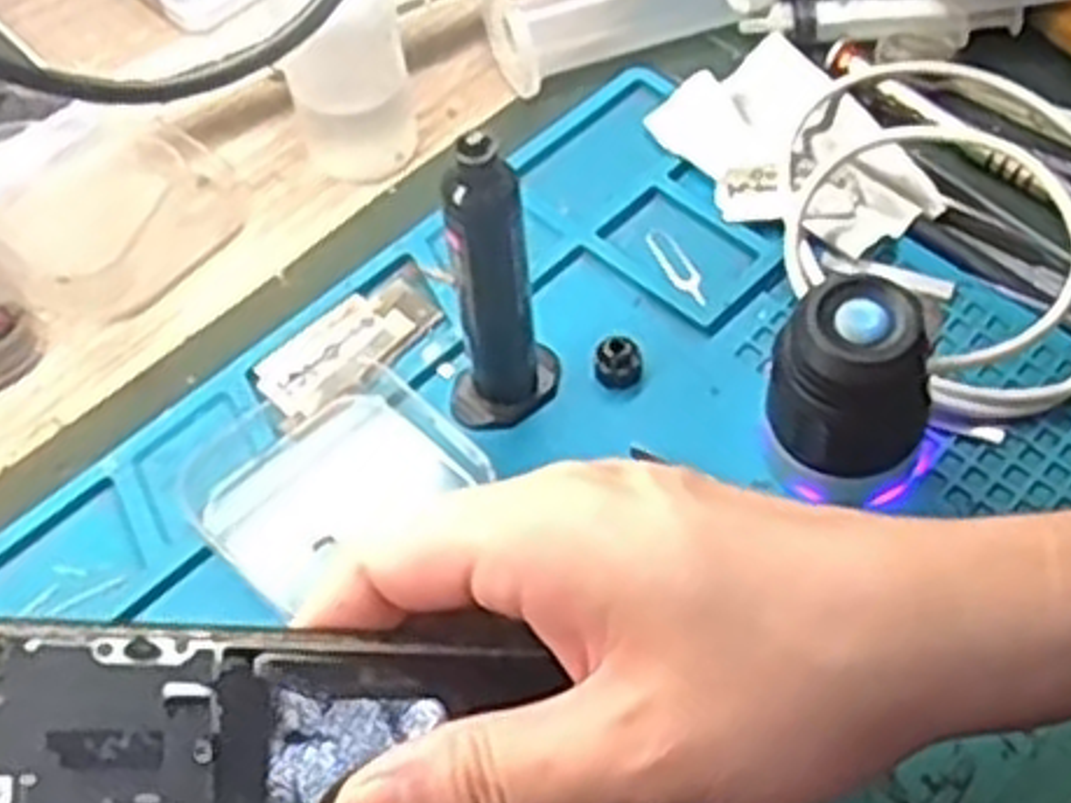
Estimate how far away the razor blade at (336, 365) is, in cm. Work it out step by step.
Edge pixels: (261, 397), (403, 297)
True size ≈ 4.7 cm
Size in the image = √((403 - 261)² + (397 - 297)²) = 174 px
Focal length ≈ 1350 px
Distance = focal length · true size / size in the image = 1350 · 4.7 / 174 = 36.5 cm
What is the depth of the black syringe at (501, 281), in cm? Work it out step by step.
Edge pixels: (482, 131), (495, 430)
True size ≈ 7.4 cm
Size in the image = √((495 - 482)² + (430 - 131)²) = 299 px
Distance = focal length · true size / size in the image = 1350 · 7.4 / 299 = 33.4 cm
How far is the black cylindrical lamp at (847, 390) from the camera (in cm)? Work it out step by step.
Edge pixels: (847, 274), (847, 505)
True size ≈ 5.8 cm
Size in the image = 505 - 274 = 231 px
Distance = focal length · true size / size in the image = 1350 · 5.8 / 231 = 33.9 cm
